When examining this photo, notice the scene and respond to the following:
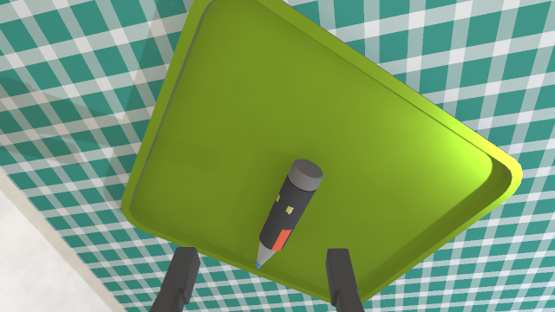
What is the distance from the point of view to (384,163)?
0.157 m

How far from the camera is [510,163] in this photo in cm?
14.6

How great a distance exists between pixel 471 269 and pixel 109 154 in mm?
271

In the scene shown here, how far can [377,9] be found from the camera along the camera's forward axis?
4.67 inches

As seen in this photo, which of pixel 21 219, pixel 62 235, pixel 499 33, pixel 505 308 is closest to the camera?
pixel 499 33

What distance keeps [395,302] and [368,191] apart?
5.20 inches

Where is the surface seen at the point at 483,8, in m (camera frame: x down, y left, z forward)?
(-0.065, -0.090, 0.117)

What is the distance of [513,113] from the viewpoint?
0.142 meters

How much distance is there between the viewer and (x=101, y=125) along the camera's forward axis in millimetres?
153

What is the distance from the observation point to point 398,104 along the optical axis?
0.138m

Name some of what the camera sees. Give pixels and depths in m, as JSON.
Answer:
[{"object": "tray", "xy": [318, 113], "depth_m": 0.142}, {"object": "marker", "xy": [288, 207], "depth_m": 0.153}]

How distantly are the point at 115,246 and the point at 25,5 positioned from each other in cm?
16.4

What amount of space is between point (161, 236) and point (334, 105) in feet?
0.473

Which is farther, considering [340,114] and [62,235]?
[62,235]

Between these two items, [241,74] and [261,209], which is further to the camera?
[261,209]

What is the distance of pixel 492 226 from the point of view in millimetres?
184

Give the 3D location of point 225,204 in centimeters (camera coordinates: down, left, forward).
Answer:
(3.2, 3.5, 17.7)

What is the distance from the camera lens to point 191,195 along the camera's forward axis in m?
0.174
